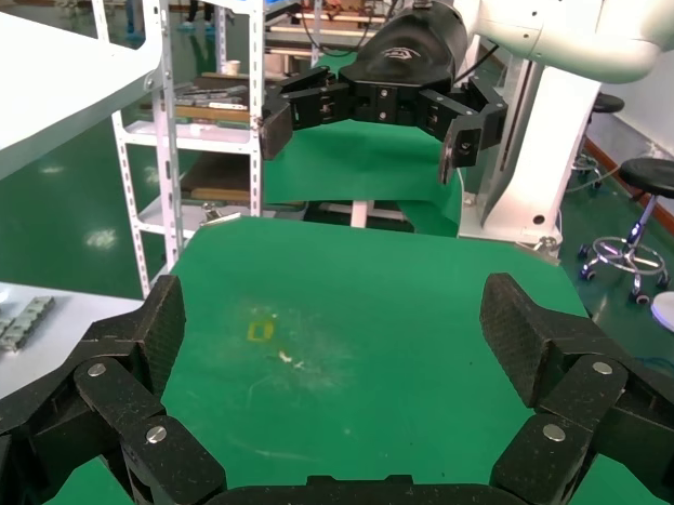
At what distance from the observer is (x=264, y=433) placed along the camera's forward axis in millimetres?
434

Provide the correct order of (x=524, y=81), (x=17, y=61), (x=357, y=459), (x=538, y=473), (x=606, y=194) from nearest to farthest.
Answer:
(x=538, y=473)
(x=357, y=459)
(x=17, y=61)
(x=524, y=81)
(x=606, y=194)

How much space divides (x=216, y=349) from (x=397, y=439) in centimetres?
21.3

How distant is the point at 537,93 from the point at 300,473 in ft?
4.513

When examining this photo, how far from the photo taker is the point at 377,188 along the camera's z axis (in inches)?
48.89

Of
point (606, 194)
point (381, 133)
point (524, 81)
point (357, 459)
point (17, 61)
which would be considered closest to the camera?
point (357, 459)

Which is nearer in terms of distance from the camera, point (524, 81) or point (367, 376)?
point (367, 376)

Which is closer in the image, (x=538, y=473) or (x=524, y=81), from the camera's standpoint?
(x=538, y=473)

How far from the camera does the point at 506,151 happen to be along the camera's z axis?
1570 millimetres

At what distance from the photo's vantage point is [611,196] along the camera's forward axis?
2674mm

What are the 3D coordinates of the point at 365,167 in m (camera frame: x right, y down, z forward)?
(0.069, -0.217, 1.213)

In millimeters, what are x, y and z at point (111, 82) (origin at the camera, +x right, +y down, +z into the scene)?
(-261, -197, 526)

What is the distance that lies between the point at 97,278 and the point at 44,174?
1.013 metres

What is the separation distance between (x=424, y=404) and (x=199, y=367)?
0.237 meters

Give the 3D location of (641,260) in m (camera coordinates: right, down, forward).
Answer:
(1.229, 0.032, 2.006)

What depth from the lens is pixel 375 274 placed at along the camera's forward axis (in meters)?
0.667

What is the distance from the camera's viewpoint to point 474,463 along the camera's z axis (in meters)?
0.433

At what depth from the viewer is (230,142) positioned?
4.057 feet

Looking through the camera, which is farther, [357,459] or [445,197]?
[445,197]

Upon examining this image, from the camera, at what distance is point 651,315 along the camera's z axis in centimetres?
187.4

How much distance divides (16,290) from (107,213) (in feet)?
4.959

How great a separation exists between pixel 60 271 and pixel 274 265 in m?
1.408

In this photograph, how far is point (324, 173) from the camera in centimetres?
123.3
